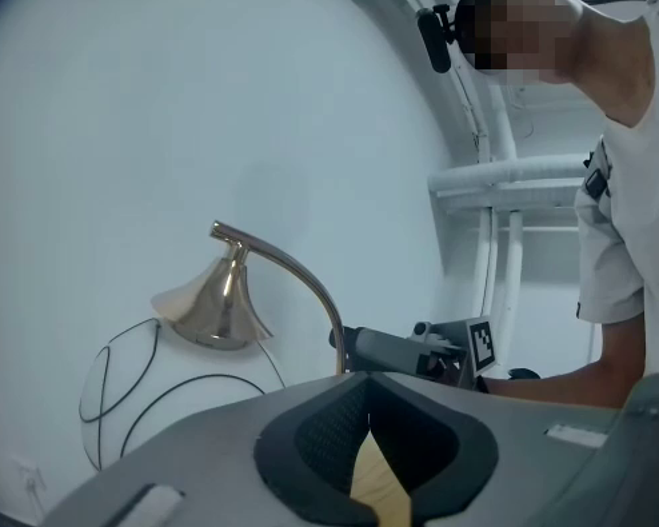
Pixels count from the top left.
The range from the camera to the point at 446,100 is 135.6cm.
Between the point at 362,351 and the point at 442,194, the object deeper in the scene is the point at 442,194.
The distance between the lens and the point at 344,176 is 72.3cm.
